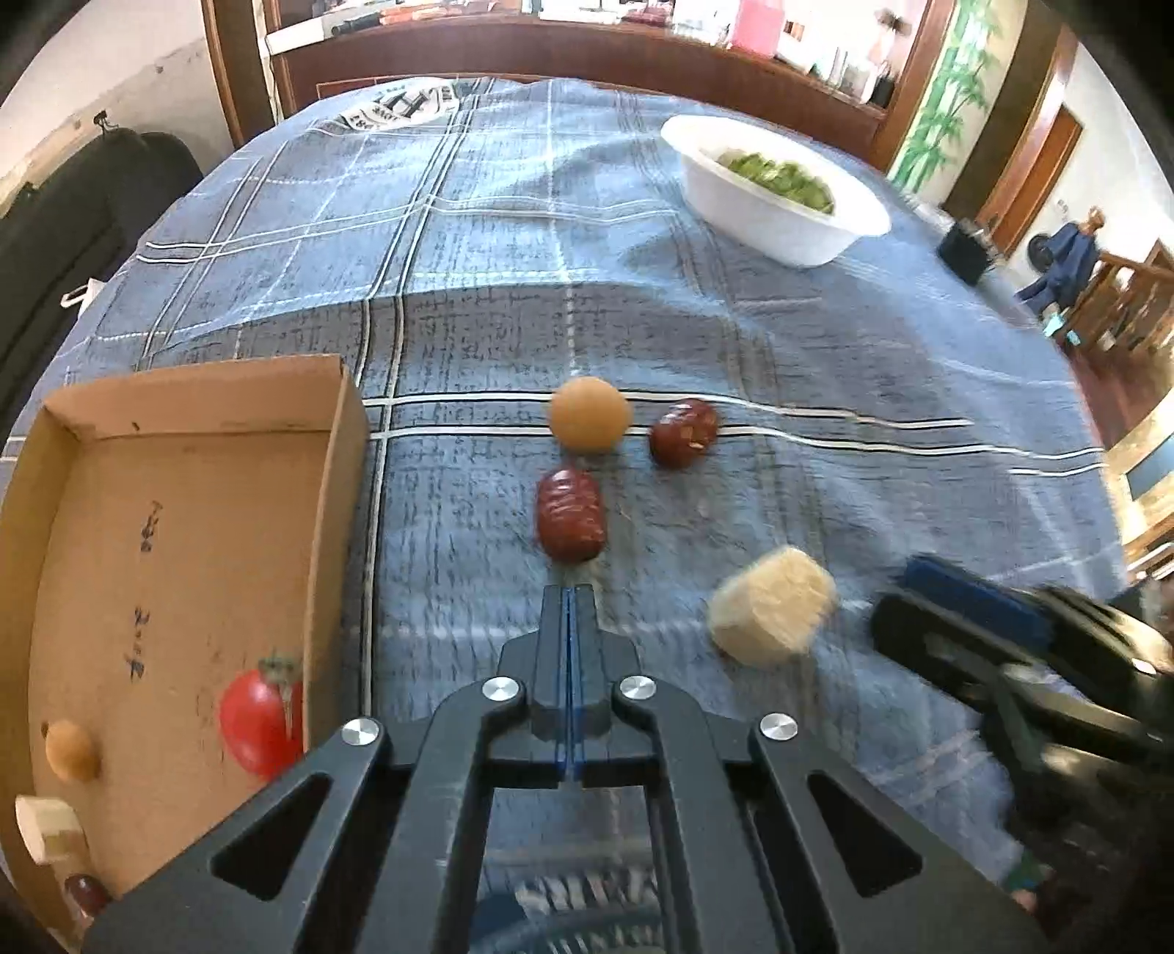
If you cut out the tomato at (257, 722) and the red date and pasted them in a row reversing their left-to-right order, which would be leftmost, the tomato at (257, 722) or the red date?
1: the red date
2: the tomato

1

Which way, left or right in the camera view, would the red date need to slide to close the horizontal gap with the tomato at (257, 722)?
1: left
2: right

1

Suppose the gripper picks items starting from the bottom of the frame and working up. Which of the tomato at (257, 722) or the red date does it pick second?
1: the tomato
2: the red date

2

When the box at (183, 529) is dragged toward the photo's centre, which side of it trails, left or right?
1: right
2: left

2

If this picture were rotated 90 degrees clockwise, which of the red date or the tomato at (257, 722) would be further left?
1: the red date
2: the tomato

2

